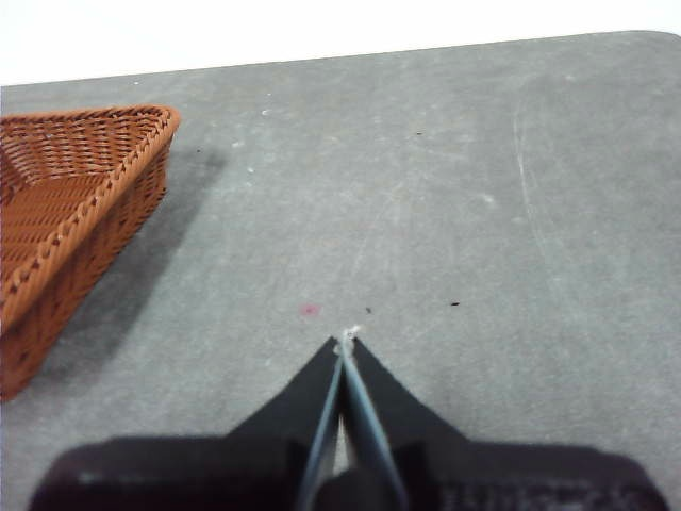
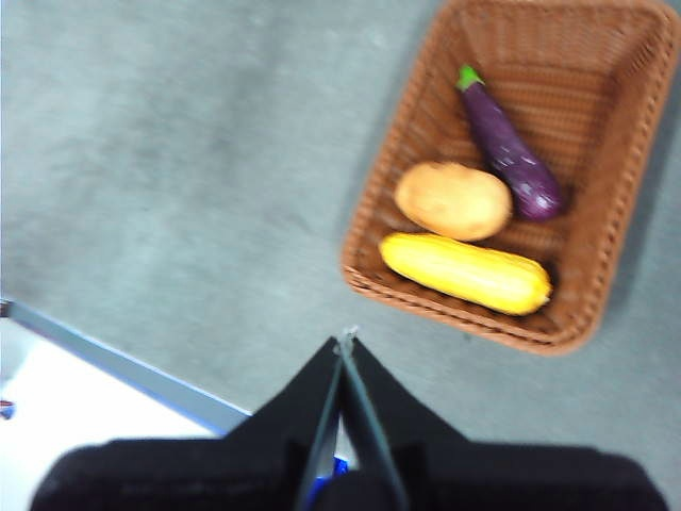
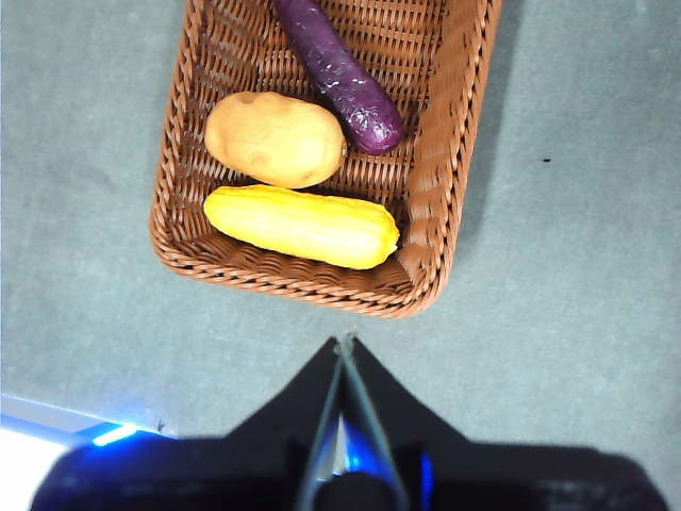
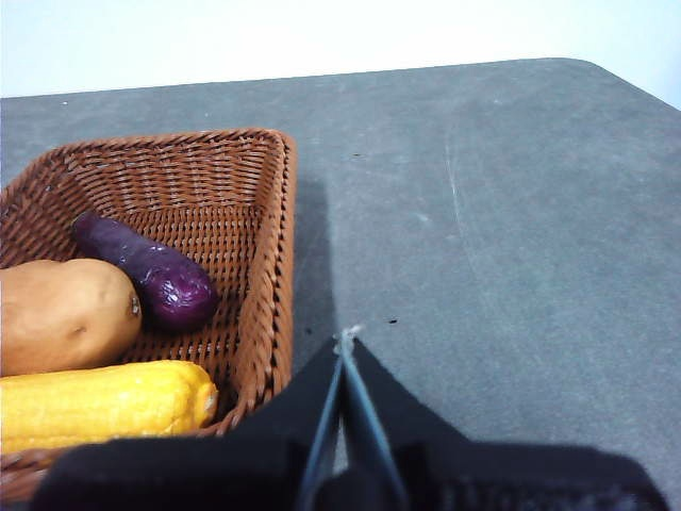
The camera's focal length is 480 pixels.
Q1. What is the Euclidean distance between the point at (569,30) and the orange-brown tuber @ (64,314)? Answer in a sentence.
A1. I'd say 74.2 cm.

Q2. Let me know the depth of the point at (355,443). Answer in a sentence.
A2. It's about 10.5 cm away.

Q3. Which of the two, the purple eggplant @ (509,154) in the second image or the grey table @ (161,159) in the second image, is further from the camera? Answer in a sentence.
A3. The grey table, it's more distant.

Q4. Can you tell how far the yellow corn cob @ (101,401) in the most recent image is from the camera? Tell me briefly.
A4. 19.2 cm from the camera.

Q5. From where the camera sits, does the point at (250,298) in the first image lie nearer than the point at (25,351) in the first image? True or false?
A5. false

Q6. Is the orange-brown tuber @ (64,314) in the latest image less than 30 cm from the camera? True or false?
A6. true

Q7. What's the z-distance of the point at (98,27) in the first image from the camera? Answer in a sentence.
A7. I'd estimate 65.8 cm.

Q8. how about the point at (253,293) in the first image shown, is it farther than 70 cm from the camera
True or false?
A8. false

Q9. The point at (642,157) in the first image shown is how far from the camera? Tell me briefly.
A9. 40.1 cm, roughly.

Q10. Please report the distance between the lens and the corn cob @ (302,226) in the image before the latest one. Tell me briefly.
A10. 30.6 cm from the camera.

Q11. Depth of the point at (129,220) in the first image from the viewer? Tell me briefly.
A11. Estimated at 34.6 cm.

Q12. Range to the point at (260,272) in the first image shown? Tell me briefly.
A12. About 32.7 cm from the camera.

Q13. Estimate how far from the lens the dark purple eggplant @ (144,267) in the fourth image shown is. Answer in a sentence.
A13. I'd say 26.1 cm.

